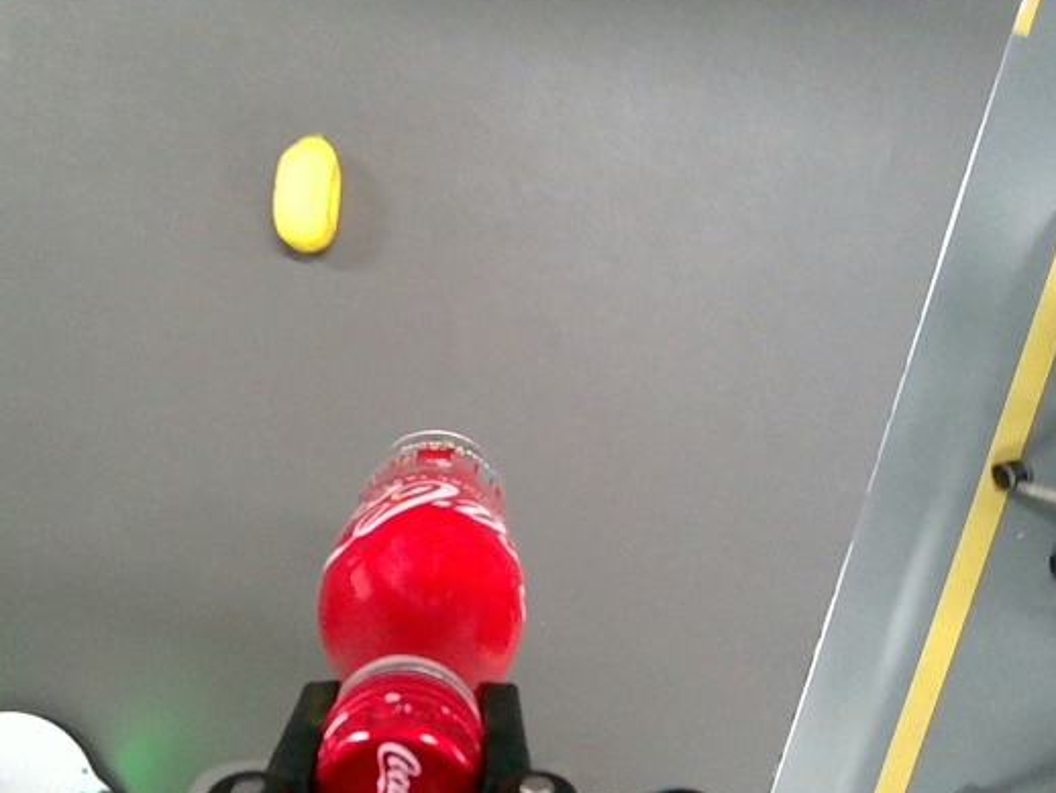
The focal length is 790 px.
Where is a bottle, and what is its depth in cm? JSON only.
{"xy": [420, 600], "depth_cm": 16.1}
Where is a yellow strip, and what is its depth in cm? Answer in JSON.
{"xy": [926, 663], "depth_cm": 152.6}
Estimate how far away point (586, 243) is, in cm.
64.4
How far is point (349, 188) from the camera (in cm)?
64.2
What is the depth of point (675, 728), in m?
0.705
